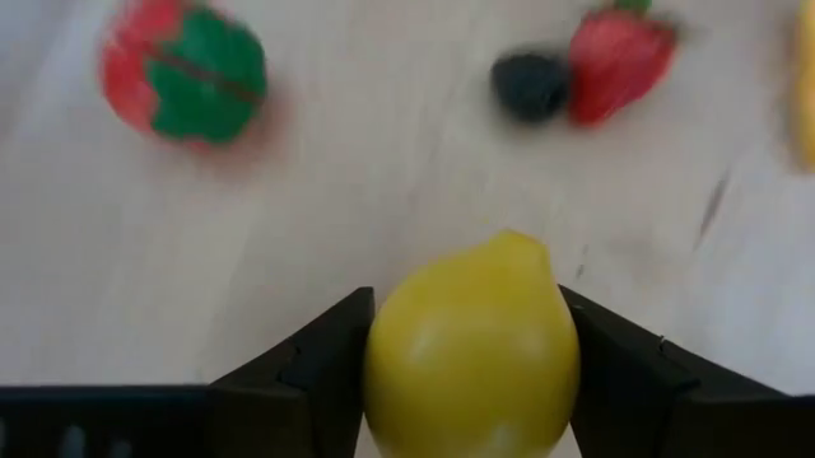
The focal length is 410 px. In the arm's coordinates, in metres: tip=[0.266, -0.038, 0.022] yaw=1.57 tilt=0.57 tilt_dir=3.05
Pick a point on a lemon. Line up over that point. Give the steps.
Lemon: at (470, 346)
Spot straight below the gripper: (449, 304)
Error right in the image ≈ -0.002 m
Error up in the image ≈ -0.009 m
Image right, in the arm's axes = (cos(yaw), sin(yaw)) = (cos(1.57), sin(1.57)) = (0.001, 1.000)
Image up, in the arm's axes = (-sin(yaw), cos(yaw)) = (-1.000, 0.001)
Move = error right × image right + error up × image up = -0.002 × (0.001, 1.000) + (-0.009) × (-1.000, 0.001) = (0.009, -0.002) m
Target = tip + move = (0.266, -0.038) + (0.009, -0.002) = (0.275, -0.040) m
Distance to move = √(0.009² + (-0.002)²) = 0.009 m
Lined up before moving (within 0.02 m)? 0.009 < 0.02, so yes
